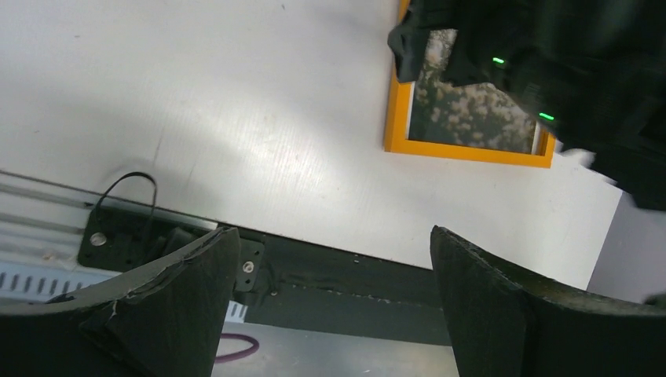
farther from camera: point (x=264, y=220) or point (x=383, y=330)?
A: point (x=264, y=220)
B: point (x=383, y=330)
B
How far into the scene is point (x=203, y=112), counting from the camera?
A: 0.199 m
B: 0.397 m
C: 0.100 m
B
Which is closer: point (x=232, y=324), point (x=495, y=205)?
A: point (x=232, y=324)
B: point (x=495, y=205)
A
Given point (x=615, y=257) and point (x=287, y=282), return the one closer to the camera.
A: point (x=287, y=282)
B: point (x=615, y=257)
A
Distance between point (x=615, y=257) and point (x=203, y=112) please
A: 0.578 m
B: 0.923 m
B
